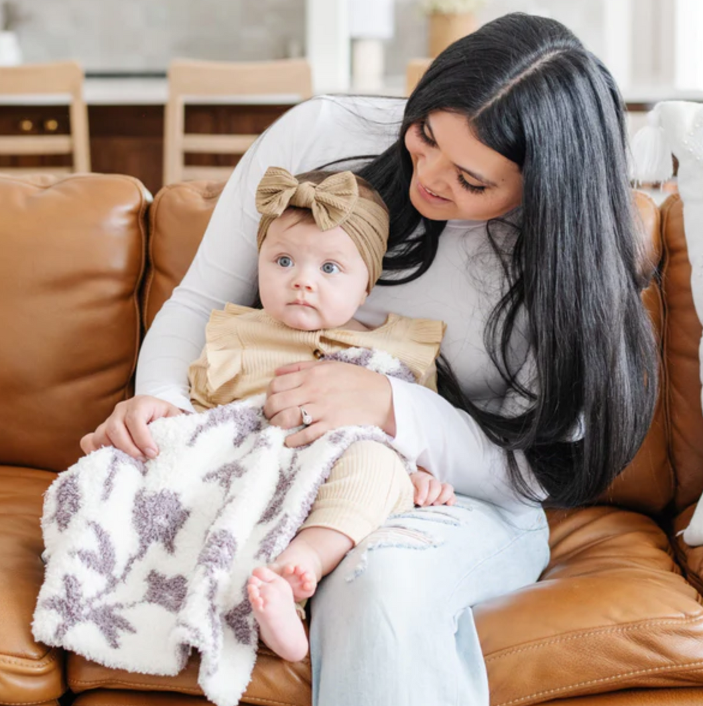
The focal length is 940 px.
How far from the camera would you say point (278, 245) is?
1.34 metres

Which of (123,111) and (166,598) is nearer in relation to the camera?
(166,598)

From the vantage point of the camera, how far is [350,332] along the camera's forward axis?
4.56ft

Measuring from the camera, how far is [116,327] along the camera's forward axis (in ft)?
5.56

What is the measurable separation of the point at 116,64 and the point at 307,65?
207 cm

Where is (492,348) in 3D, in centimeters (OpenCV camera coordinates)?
(21, -1, 143)

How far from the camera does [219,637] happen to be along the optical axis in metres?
1.08

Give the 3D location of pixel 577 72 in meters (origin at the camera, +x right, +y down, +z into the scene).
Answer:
(0.30, -0.37, 1.26)

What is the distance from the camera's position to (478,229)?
1.47 m

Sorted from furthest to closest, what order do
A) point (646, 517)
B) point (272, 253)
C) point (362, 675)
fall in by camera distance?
1. point (646, 517)
2. point (272, 253)
3. point (362, 675)

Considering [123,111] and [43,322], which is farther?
[123,111]

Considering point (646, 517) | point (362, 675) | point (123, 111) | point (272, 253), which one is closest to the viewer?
point (362, 675)

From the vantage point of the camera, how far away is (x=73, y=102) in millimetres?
3488

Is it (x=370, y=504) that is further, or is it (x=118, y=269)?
(x=118, y=269)

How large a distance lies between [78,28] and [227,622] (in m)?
4.53

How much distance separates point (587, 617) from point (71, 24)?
183 inches

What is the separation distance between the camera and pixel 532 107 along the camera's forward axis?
4.03ft

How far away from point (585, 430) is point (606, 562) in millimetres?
206

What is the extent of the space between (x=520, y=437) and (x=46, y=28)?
4.46 metres

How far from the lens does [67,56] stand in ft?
16.4

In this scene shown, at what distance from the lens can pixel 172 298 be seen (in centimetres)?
156

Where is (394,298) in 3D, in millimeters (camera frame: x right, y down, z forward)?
(68, -85, 1479)

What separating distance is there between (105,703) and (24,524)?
37cm
